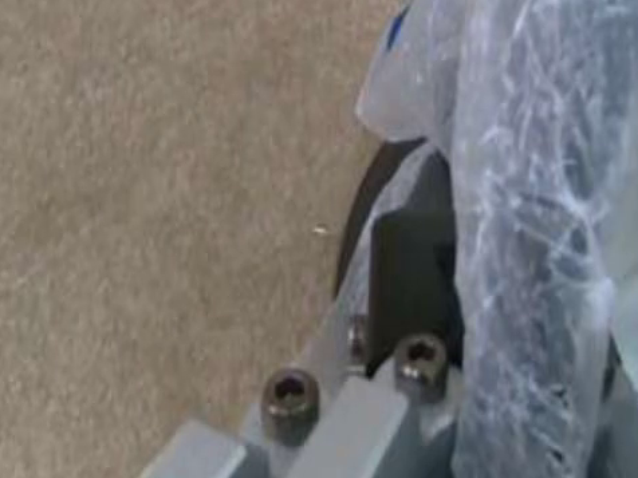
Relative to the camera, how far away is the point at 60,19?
0.387m

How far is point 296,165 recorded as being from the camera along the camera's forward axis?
0.377 m

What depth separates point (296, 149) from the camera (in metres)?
0.379

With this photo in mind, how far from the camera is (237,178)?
0.375 meters

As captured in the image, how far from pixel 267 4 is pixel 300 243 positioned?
11.1 centimetres

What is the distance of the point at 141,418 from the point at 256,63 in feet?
0.524

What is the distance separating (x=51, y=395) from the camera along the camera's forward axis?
0.354 metres

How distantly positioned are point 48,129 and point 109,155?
0.034m

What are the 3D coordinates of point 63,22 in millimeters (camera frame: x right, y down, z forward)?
(-143, -93, 386)

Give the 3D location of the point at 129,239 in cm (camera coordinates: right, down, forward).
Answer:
(-10.1, 0.0, 36.8)

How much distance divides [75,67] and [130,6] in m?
0.040

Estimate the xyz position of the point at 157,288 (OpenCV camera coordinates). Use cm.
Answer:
(-8.5, 2.0, 36.4)

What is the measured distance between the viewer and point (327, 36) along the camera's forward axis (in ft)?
1.280

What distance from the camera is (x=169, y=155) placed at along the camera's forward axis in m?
0.376

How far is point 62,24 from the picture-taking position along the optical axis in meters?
0.386

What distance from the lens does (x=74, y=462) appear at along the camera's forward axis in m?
0.349
